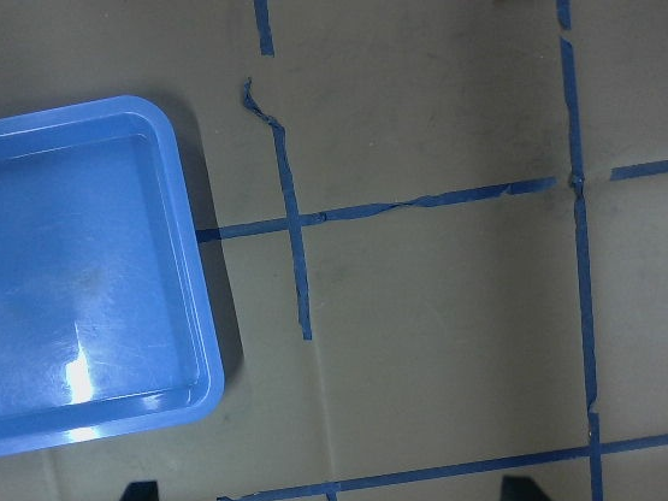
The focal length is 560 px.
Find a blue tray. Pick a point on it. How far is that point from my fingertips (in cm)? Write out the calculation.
Where the fingertips would meet: at (327, 494), depth ≈ 16.0 cm
Blue tray: at (57, 325), depth ≈ 47.8 cm
Forward = object depth − fingertip depth = 47.8 − 16.0 = 31.8 cm
Right of the fingertips ≈ -21.1 cm
Down from the fingertips ≈ -2.5 cm
Straight-line distance = √(forward² + right² + down²) = √(31.8² + (-21.1)² + (-2.5)²) = 38.2 cm
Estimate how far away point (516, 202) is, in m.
0.462
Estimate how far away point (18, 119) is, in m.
0.427
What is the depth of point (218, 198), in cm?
46.3
